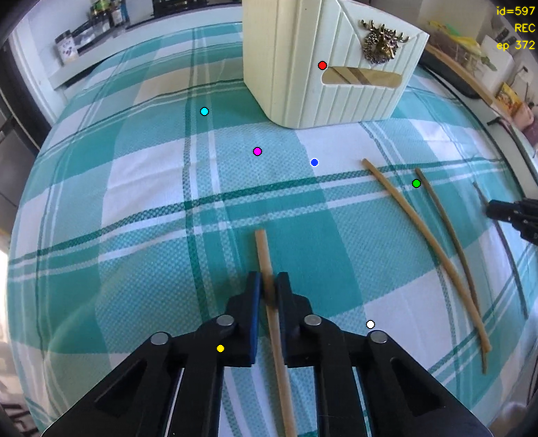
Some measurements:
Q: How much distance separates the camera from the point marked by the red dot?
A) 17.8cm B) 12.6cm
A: B
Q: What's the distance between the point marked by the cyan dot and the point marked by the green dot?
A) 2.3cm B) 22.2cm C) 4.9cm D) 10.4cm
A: B
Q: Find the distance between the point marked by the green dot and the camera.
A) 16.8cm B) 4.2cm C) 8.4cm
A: A
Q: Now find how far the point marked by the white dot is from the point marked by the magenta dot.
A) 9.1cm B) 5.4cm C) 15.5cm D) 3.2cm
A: C
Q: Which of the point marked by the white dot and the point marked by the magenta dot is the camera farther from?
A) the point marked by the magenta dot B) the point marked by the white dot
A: A
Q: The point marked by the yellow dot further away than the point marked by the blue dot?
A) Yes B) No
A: B
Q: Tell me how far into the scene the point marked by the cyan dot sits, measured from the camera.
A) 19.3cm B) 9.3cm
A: A
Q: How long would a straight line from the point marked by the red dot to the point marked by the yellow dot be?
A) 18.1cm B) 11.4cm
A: A
